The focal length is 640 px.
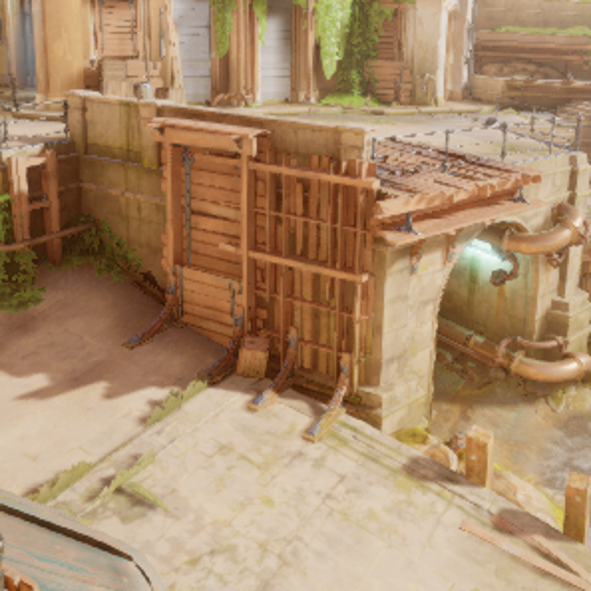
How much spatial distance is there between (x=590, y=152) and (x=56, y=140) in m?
16.2

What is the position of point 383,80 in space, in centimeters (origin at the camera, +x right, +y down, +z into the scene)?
(331, -825, 2331)

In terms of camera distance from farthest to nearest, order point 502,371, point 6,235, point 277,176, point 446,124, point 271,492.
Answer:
point 446,124 > point 502,371 > point 6,235 > point 277,176 > point 271,492

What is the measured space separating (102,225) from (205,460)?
7.10 metres

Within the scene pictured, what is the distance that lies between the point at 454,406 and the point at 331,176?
813 centimetres

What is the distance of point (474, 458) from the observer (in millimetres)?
11779

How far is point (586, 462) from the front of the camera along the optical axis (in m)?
15.3

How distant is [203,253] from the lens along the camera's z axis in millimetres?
14621

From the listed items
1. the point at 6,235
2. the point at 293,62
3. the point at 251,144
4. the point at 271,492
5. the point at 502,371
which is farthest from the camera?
the point at 293,62

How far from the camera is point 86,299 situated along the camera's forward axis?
613 inches

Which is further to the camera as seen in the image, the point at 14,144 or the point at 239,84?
the point at 239,84

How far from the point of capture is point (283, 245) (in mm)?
13051

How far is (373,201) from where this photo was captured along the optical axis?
464 inches

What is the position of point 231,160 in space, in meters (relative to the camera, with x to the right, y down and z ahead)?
(-1.26, -2.78, 13.01)

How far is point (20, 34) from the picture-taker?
78.3 feet

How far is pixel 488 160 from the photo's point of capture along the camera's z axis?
1416cm

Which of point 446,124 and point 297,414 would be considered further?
point 446,124

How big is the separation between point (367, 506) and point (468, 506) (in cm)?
178

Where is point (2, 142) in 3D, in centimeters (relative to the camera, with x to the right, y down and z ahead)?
(-622, -344, 1472)

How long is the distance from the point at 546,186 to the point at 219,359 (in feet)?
28.6

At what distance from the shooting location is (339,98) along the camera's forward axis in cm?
2325

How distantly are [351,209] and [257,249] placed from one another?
2384 millimetres
